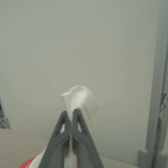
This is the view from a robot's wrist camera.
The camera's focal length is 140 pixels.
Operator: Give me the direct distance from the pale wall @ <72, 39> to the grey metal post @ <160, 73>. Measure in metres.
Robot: Looks like 0.373 m.
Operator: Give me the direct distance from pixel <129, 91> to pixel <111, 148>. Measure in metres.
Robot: Looks like 0.287 m.
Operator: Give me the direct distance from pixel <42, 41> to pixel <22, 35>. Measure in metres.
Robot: Looks like 0.145 m.
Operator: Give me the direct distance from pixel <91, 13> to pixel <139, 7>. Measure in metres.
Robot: Looks like 0.171 m.
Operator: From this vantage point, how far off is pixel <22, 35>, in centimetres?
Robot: About 76.0 cm.
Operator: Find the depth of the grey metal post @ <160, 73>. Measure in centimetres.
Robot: Around 51.6 cm.
